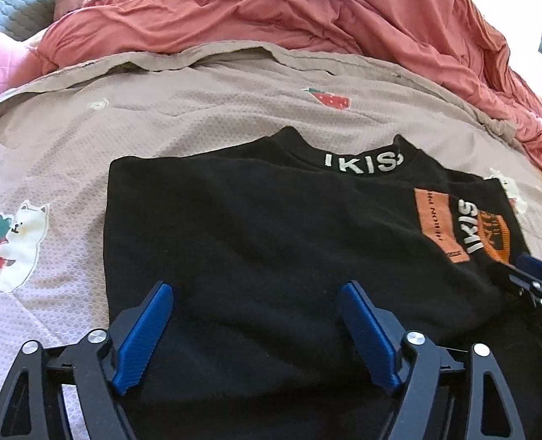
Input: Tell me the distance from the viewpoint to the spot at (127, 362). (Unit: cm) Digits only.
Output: 6.1
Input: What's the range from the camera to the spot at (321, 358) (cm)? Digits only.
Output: 10.1
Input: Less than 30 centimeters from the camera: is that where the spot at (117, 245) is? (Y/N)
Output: Y
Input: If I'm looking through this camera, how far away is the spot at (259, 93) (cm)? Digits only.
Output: 29.3
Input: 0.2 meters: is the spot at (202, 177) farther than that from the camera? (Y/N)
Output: N
